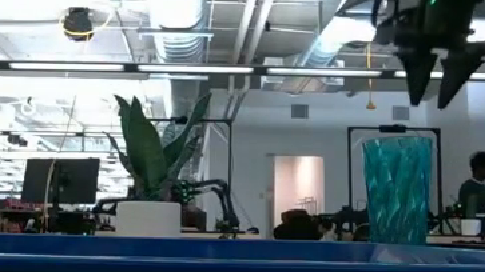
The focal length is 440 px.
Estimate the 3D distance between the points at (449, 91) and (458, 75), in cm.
2.3
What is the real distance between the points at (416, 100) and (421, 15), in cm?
11.7
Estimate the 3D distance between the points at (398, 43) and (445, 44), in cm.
9.7
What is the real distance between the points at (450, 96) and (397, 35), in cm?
13.4
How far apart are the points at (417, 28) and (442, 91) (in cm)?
12.0
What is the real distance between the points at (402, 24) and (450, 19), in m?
0.07
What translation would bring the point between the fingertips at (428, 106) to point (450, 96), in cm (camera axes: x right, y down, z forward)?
2.6, -1.1, -0.8
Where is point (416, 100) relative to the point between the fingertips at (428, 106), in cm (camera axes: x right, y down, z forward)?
-2.5, -0.4, -1.6
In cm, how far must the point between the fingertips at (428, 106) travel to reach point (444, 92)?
3.1
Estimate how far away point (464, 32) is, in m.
0.56
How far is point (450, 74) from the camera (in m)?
0.60
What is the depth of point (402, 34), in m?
0.53
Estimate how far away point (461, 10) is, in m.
0.55
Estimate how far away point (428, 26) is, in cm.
57.1
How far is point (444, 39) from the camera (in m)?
0.56
